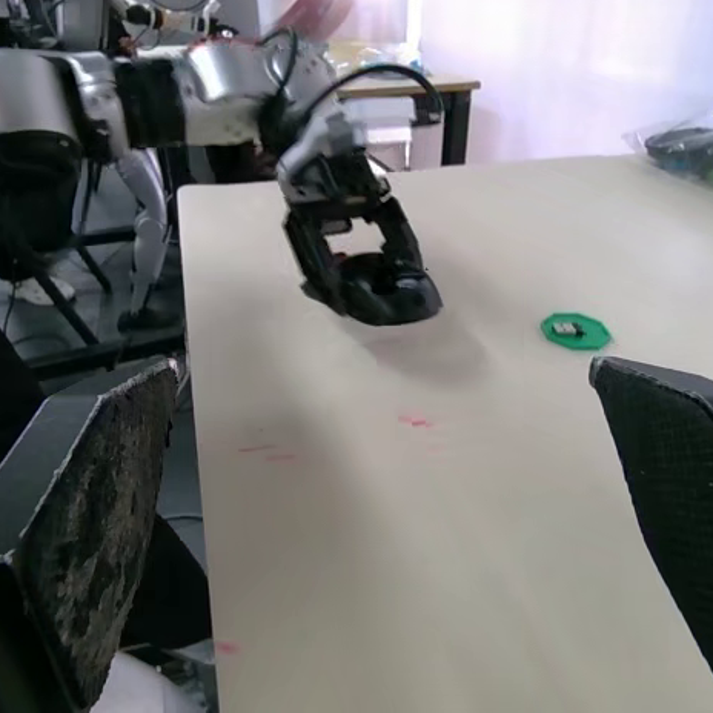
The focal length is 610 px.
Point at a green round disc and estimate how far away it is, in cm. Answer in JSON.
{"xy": [567, 329], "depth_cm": 44.0}
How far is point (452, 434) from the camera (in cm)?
34.8
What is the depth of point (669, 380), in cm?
8.4
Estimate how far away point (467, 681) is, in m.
0.222
